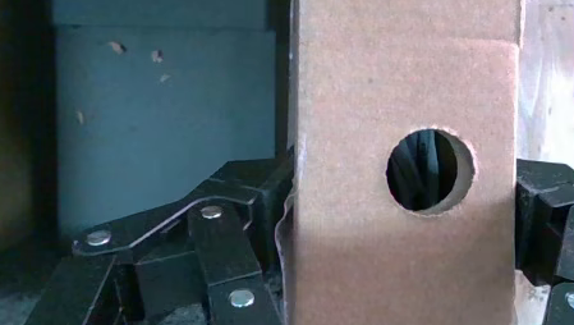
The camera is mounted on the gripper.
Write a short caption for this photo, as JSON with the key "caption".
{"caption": "A brown cardboard piece with a round hole, between black gripper fingers"}

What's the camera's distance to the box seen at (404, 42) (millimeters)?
123 mm

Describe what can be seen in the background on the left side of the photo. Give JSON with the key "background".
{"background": "A dark blue-grey surface with a few small pale specks on it, with shadowy edges"}

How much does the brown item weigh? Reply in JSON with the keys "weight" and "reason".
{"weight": null, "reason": "The photo can't show how heavy it is."}

